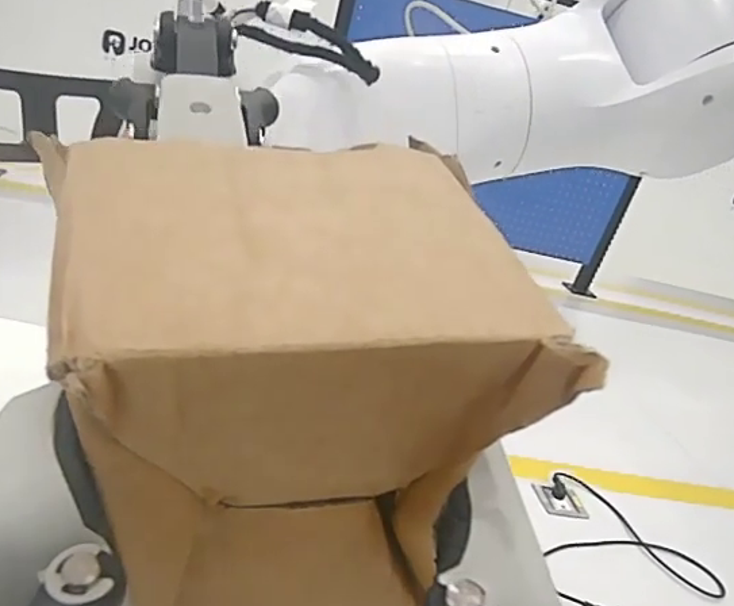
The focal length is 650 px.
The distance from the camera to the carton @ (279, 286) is 10 cm.
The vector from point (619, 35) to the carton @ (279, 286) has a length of 35 cm.
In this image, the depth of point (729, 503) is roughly 194 cm.
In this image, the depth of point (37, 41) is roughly 263 cm.
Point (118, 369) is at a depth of 8 cm.
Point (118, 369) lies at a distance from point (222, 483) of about 3 cm.
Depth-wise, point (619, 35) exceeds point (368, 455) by 28 cm.
